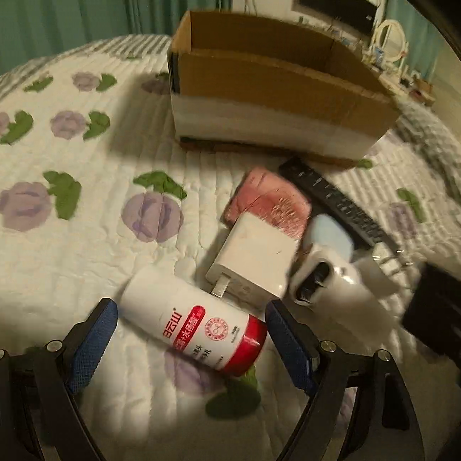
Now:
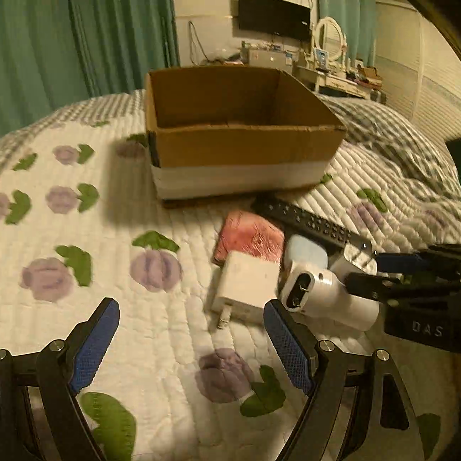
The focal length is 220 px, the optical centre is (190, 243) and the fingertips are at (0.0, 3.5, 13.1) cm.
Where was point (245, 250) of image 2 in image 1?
[261, 216]
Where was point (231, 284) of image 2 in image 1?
[236, 253]
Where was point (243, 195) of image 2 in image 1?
[272, 151]
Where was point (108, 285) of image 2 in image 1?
[92, 223]
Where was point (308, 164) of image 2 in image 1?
[351, 135]
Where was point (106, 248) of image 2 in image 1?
[102, 181]
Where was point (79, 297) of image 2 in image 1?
[54, 231]
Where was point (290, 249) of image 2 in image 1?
[314, 229]
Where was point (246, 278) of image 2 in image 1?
[254, 249]
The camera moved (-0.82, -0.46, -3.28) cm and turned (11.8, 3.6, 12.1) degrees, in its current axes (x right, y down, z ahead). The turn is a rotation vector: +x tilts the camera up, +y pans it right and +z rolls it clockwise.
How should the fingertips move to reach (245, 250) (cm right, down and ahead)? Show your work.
Match in image 1: (261, 216)
Lens distortion: small
Corrected for the turn = (261, 216) rotated by (-11.8, -3.6, -12.1) degrees = (243, 249)
Parallax in x = 243 - 245 = -2 px, too small to triangulate
Depth by eye: about 21.0 cm
Right of the camera = (x - centre x) * depth / focal length = (245 - 190) * 21.0 / 220 = 5.2 cm
Down from the camera = (y - centre y) * depth / focal length = (250 - 243) * 21.0 / 220 = 0.7 cm
From the fingertips = (right, down, depth) - fingertips = (5.2, 0.7, 21.0) - (0.0, 3.5, 13.1) = (5.2, -2.8, 7.9) cm
Is that point where the fingertips would close? no
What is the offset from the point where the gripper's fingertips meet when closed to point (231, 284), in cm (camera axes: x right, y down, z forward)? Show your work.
Match in image 1: (236, 253)
Lens distortion: small
Corrected for the turn = (236, 253) rotated by (-11.8, -3.6, -12.1) degrees = (229, 290)
Parallax in y = 290 - 284 = 6 px, too small to triangulate
Depth by eye: about 16.7 cm
Right of the camera: about 3.2 cm
Down from the camera: about 3.3 cm
From the fingertips = (right, down, depth) - fingertips = (3.2, 3.3, 16.7) - (0.0, 3.5, 13.1) = (3.2, -0.2, 3.6) cm
Is that point where the fingertips would close? no
